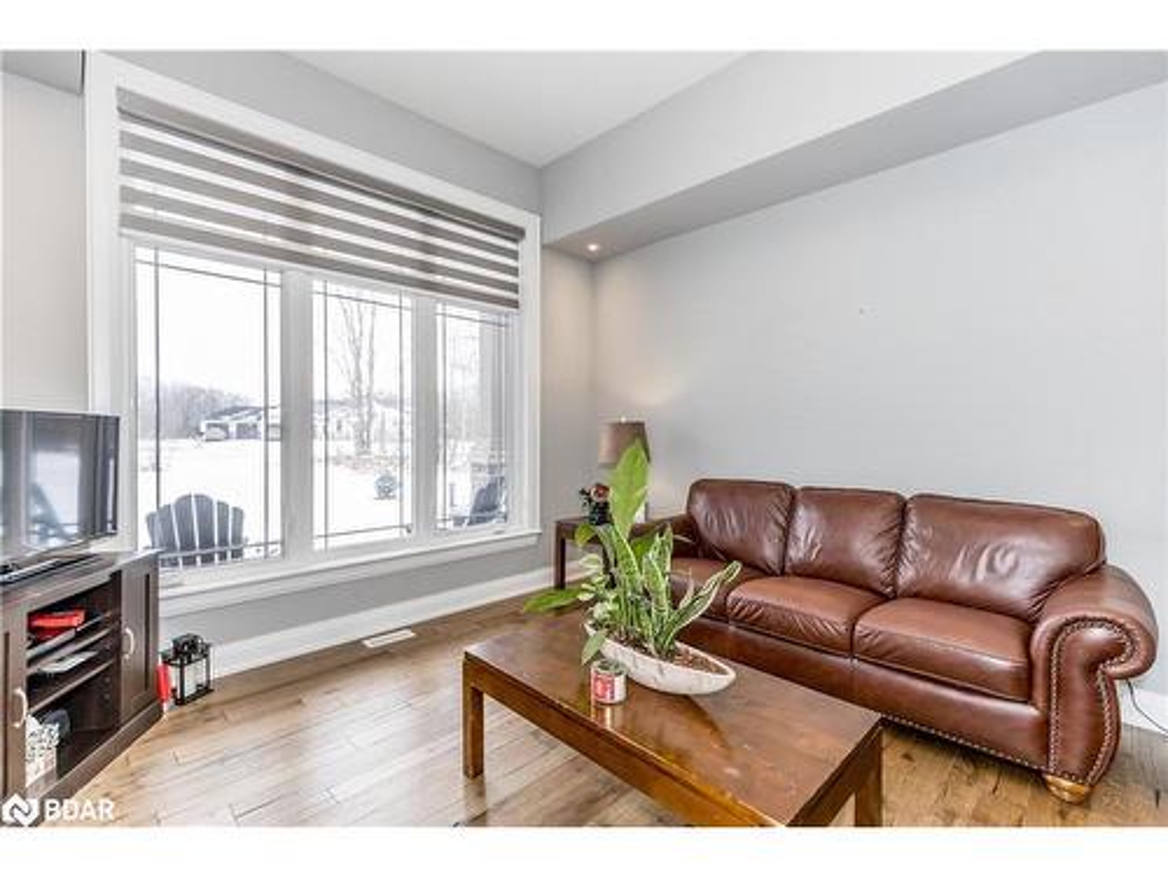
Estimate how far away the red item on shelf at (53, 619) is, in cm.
180.3
